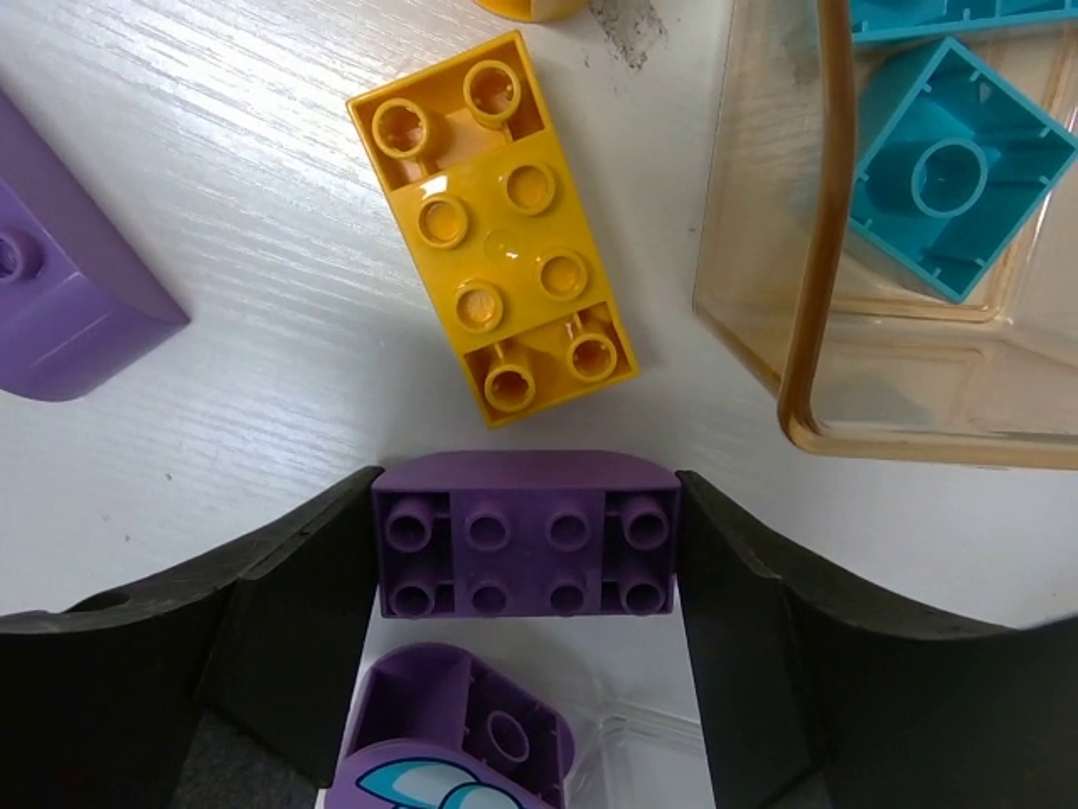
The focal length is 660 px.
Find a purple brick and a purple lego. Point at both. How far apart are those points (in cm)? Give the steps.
Purple brick: pixel (447, 733), depth: about 14.2 cm
Purple lego: pixel (489, 535), depth: about 12.8 cm
Gap in the image plane: about 4.7 cm
Depth gap = 14.2 - 12.8 = 1.4 cm
Total distance = sqrt(gap in the image plane^2 + depth gap^2) = sqrt(4.7^2 + 1.4^2) = 4.9 cm
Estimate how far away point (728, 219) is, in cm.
13.5
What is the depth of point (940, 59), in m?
0.105
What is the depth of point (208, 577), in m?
0.085
